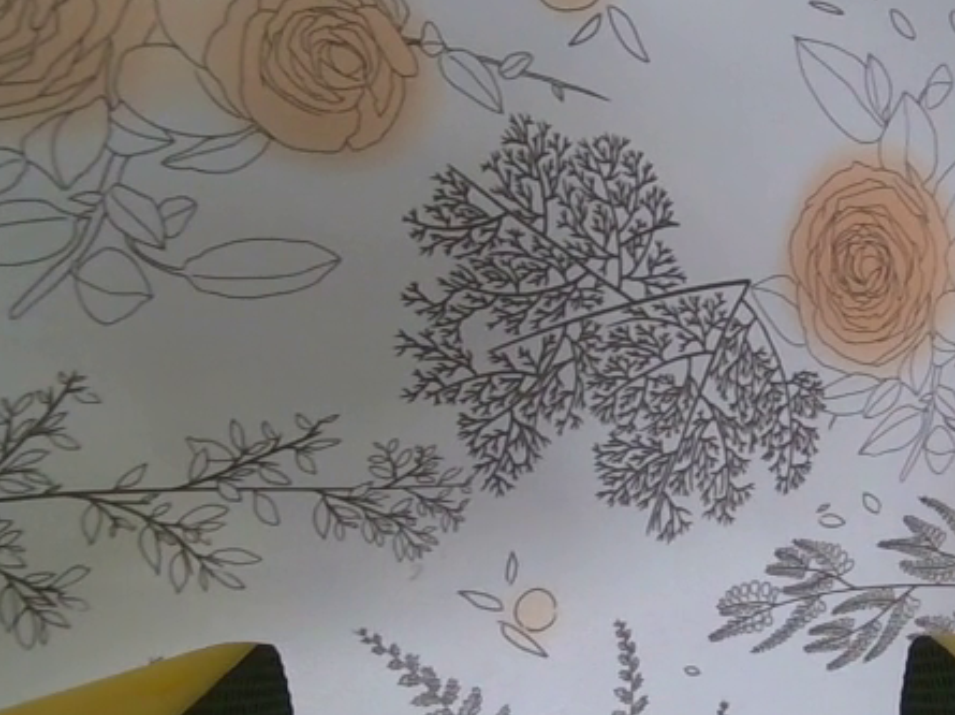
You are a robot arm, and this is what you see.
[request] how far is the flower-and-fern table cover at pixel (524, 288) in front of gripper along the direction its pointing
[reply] Around 56 mm
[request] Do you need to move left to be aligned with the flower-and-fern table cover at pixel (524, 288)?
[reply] Yes
